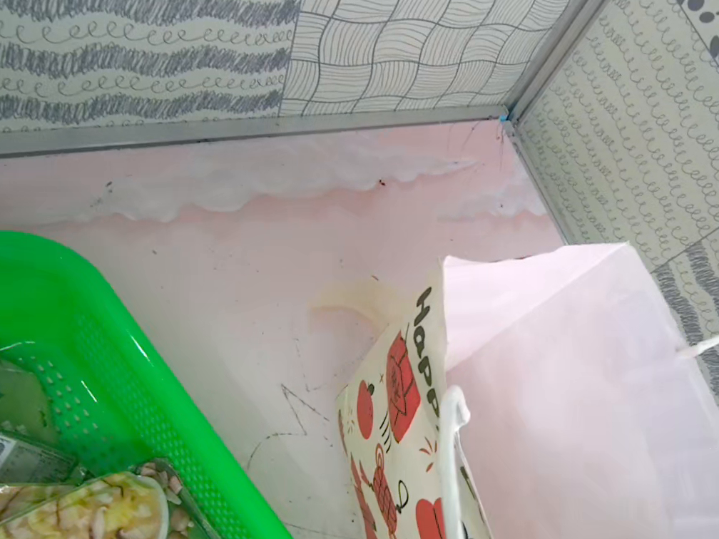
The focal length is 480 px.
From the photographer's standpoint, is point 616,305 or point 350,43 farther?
point 350,43

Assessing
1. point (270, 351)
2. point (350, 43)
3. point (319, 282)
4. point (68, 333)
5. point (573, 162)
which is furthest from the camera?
point (573, 162)

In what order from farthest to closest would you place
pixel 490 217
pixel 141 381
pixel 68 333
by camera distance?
pixel 490 217 > pixel 68 333 > pixel 141 381

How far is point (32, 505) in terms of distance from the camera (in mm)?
341

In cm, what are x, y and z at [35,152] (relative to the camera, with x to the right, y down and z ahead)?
(-29.1, -9.7, 53.4)

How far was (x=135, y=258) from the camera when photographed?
49.4 centimetres

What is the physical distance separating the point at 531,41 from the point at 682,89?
0.738 feet

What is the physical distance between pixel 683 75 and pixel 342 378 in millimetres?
533

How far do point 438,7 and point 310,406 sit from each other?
0.443 m

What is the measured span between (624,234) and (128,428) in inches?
25.37

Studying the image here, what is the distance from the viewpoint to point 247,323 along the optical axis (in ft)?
1.611

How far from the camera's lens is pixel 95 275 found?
379 millimetres

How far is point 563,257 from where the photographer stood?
24.1cm

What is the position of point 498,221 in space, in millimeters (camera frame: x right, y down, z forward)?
(196, -62, 649)

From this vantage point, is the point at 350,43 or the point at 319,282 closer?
the point at 319,282

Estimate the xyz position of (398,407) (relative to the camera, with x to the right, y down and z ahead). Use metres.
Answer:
(0.023, 0.072, 0.264)

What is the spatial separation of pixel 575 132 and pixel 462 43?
0.222m

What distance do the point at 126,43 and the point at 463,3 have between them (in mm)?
354

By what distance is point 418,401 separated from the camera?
236mm

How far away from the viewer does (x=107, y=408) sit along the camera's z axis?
0.423 metres

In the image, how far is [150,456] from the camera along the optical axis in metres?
0.407

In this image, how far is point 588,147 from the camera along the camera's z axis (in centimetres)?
69.6

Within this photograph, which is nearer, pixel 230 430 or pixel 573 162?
pixel 230 430
